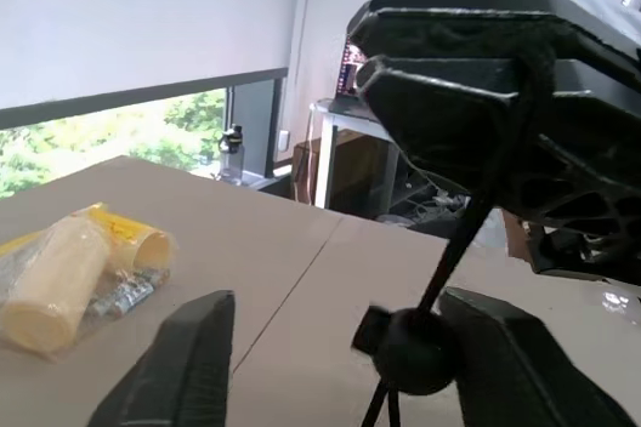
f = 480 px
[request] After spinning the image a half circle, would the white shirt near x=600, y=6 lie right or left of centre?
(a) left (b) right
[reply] (a)
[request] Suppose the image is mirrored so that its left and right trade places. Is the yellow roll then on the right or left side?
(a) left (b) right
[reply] (b)
